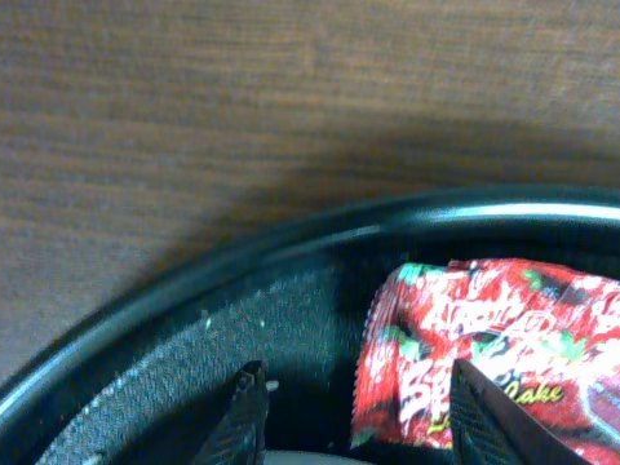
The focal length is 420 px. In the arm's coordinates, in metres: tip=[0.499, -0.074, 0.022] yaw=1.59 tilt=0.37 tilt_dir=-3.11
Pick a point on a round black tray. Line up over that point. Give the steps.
Round black tray: pixel (154, 349)
Spot straight below the gripper: (357, 361)
Gap right in the picture ~ -0.057 m
Gap up in the picture ~ -0.001 m
Picture right, in the arm's axes = (cos(yaw), sin(yaw)) = (cos(1.59), sin(1.59)) = (-0.019, 1.000)
Picture up, in the arm's axes = (-sin(yaw), cos(yaw)) = (-1.000, -0.019)
Move = gap right * picture right + gap up * picture up = -0.057 * (-0.019, 1.000) + (-0.001) * (-1.000, -0.019) = (0.002, -0.057) m
Target = tip + move = (0.499, -0.074) + (0.002, -0.057) = (0.501, -0.131) m
Length of the move = sqrt(0.002**2 + (-0.057)**2) = 0.057 m
Lined up already (within 0.02 m)? 0.057 >= 0.02, so no
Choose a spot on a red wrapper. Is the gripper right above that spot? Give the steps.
Red wrapper: pixel (567, 362)
Spot straight below the gripper: (357, 361)
Gap right in the picture ~ 0.053 m
Gap up in the picture ~ 0.001 m
Picture right, in the arm's axes = (cos(yaw), sin(yaw)) = (cos(1.59), sin(1.59)) = (-0.019, 1.000)
Picture up, in the arm's axes = (-sin(yaw), cos(yaw)) = (-1.000, -0.019)
Move = gap right * picture right + gap up * picture up = 0.053 * (-0.019, 1.000) + 0.001 * (-1.000, -0.019) = (-0.002, 0.053) m
Target = tip + move = (0.499, -0.074) + (-0.002, 0.053) = (0.497, -0.021) m
Length of the move = sqrt((-0.002)**2 + 0.053**2) = 0.053 m
Lined up (within 0.02 m)? 0.053 >= 0.02, so no
